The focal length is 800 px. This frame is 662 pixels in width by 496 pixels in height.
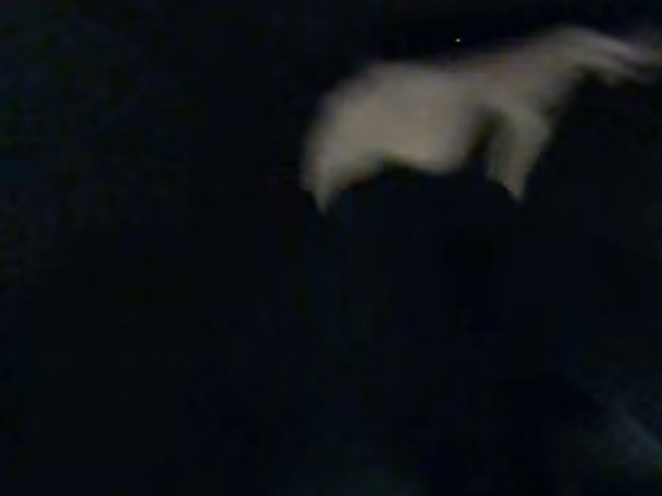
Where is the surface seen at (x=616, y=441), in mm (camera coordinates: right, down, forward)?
(41, 28, 113)

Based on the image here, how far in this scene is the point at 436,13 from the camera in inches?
4.00

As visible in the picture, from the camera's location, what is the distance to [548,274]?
0.356ft

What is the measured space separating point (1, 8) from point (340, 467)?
0.242ft

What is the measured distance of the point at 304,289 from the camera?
0.351ft

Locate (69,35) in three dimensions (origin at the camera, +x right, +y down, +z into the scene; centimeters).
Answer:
(-3.2, -2.6, 10.0)

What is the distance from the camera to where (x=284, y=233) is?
10.6cm

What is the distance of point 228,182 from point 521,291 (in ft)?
0.139

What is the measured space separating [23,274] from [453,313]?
5.7 centimetres

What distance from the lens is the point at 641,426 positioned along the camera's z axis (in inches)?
4.43

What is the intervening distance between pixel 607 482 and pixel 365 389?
0.127 feet

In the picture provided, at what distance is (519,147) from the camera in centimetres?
10.6

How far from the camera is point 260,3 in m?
0.100

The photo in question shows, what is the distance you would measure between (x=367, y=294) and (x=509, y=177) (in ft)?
0.081

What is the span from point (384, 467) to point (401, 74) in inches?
2.11

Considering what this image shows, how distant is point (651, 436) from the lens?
0.371 ft

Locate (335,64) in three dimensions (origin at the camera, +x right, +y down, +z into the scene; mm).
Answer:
(1, -23, 102)

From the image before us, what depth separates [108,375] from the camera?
0.348 ft
